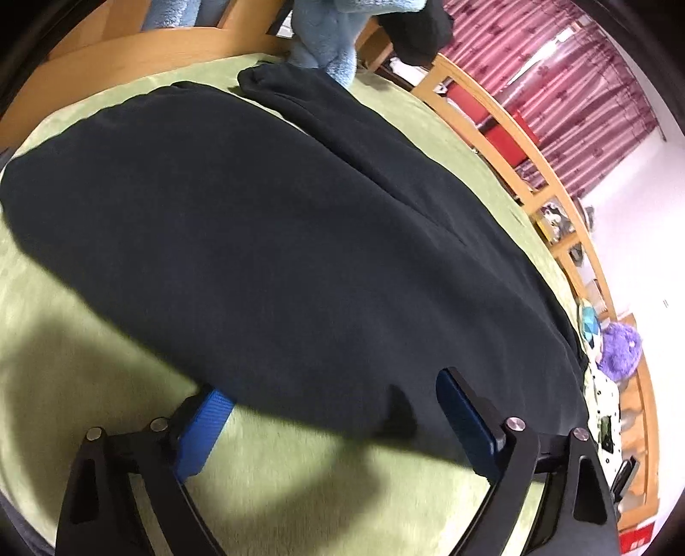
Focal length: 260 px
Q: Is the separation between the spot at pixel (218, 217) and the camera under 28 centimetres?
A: Yes
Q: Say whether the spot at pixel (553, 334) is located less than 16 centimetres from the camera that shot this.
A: No
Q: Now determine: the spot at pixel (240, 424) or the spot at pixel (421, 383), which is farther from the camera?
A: spot at pixel (421, 383)
